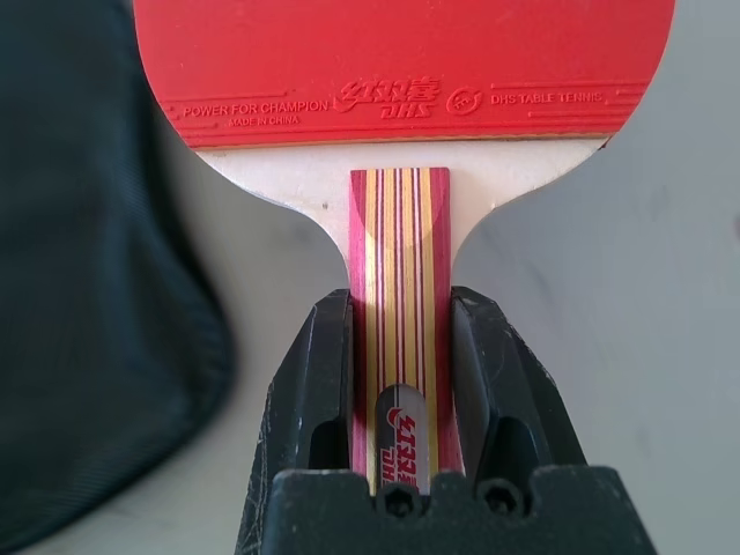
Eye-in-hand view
1. For this image, is the camera closer to the spot at (392, 491) or not, when compared with the spot at (414, 385)? True or false?
True
2. depth of the spot at (308, 285)
16.5 cm
3. What's the depth of the spot at (174, 106) in this frame?
11.4 cm
